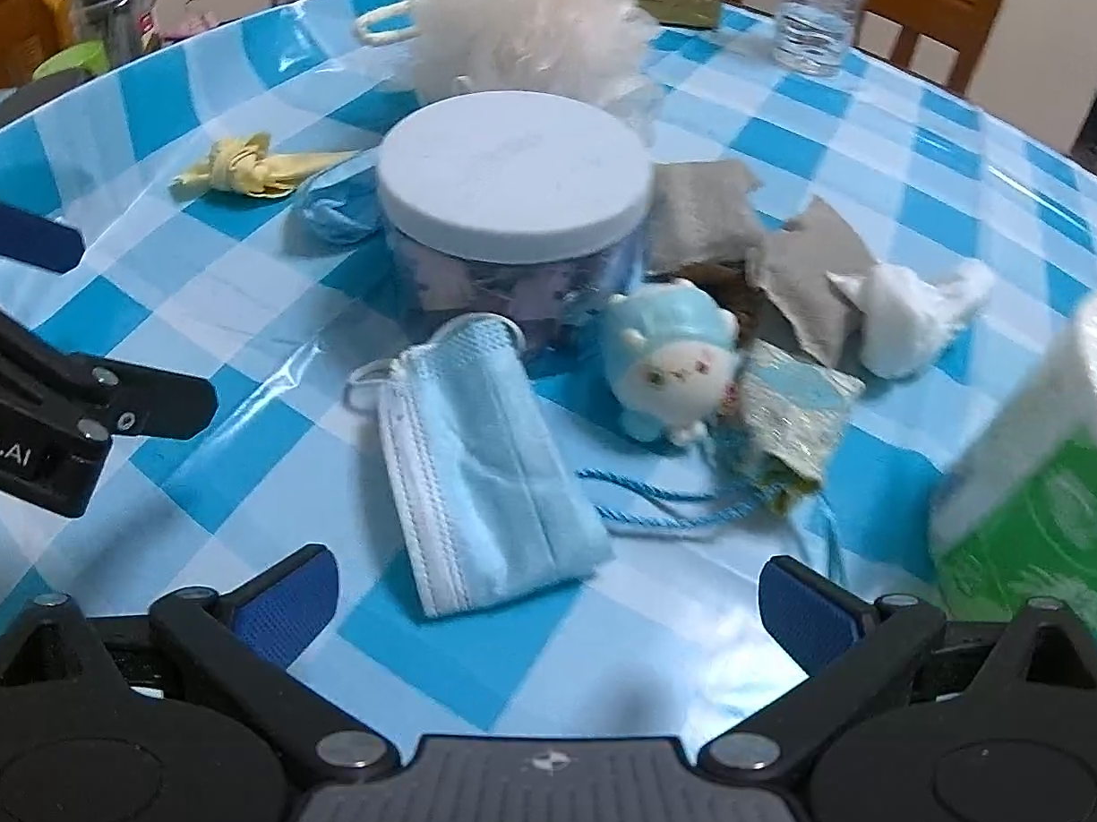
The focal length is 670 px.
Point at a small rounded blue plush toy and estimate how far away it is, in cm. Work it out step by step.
Position in the image: (670, 363)
Edges: (666, 436), (670, 282)
Size in the image = √((670 − 666)² + (436 − 282)²) = 154 px
Real size ≈ 5.4 cm
Distance from the camera = focal length × real size / size in the image = 670 × 5.4 / 154 = 23.5 cm
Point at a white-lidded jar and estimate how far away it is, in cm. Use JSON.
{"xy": [516, 201], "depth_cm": 21.0}
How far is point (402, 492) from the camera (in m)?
0.195
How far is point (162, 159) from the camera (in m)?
0.328
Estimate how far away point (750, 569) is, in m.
0.213
